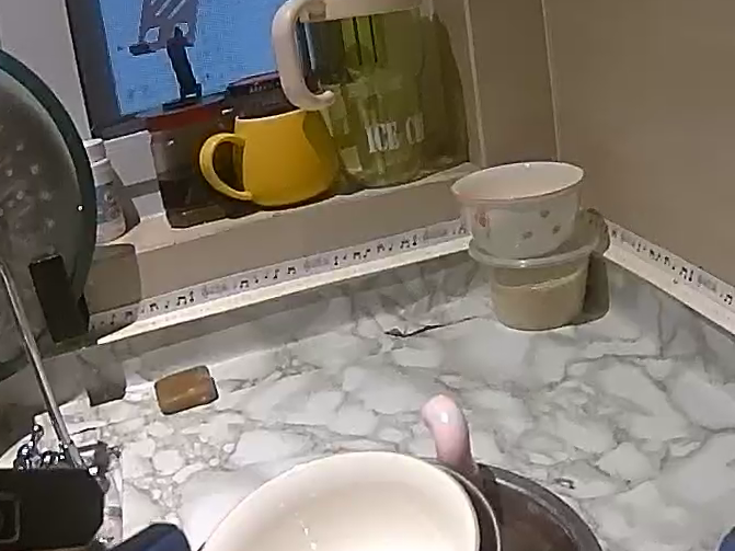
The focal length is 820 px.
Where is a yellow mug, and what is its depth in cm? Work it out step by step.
Position in the image: (288, 157)
Edge pixels: (200, 170), (336, 151)
Apparent size = √((336 - 200)² + (170 - 151)²) = 137 px
Actual size ≈ 12.1 cm
Distance = focal length × actual size / apparent size = 820 × 12.1 / 137 = 72.4 cm
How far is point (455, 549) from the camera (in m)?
0.297
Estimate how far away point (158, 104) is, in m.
0.721
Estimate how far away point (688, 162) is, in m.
0.573
